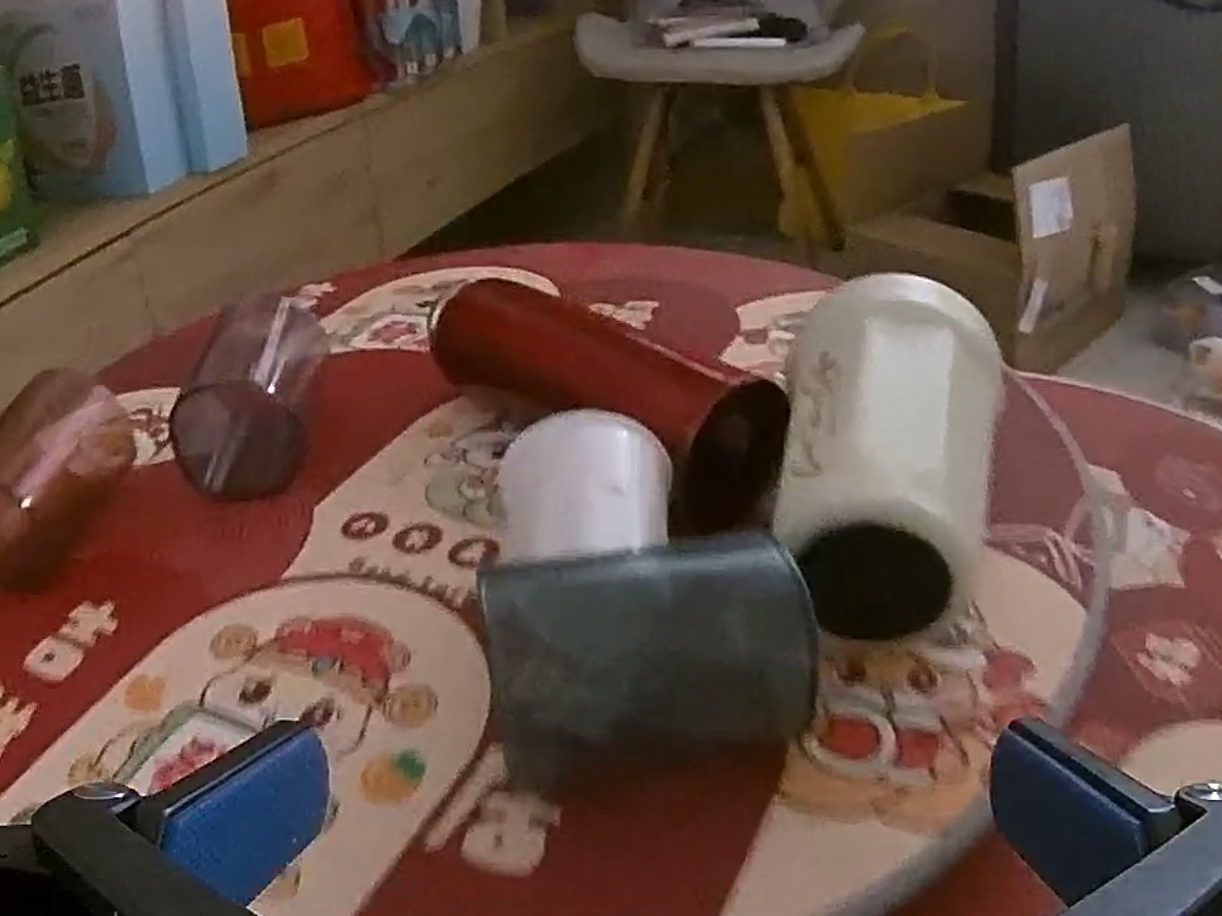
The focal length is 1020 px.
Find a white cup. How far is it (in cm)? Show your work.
Pixel: (586, 482)
Opposite edges: (497, 489), (672, 477)
Size in the image = sqrt((672 - 497)^2 + (489 - 477)^2) = 175 px
True size: about 6.2 cm
Distance = focal length * true size / size in the image = 1020 * 6.2 / 175 = 36.1 cm
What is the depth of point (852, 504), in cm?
31.2
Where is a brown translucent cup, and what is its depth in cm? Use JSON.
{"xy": [33, 475], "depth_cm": 38.0}
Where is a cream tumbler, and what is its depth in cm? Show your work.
Pixel: (886, 448)
Opposite edges: (784, 448), (991, 470)
Size in the image = sqrt((991 - 784)^2 + (470 - 448)^2) = 208 px
True size: about 7.2 cm
Distance = focal length * true size / size in the image = 1020 * 7.2 / 208 = 35.3 cm
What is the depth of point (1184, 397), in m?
1.349
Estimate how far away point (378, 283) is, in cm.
68.4
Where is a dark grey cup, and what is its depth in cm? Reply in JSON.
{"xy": [654, 646], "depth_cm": 28.2}
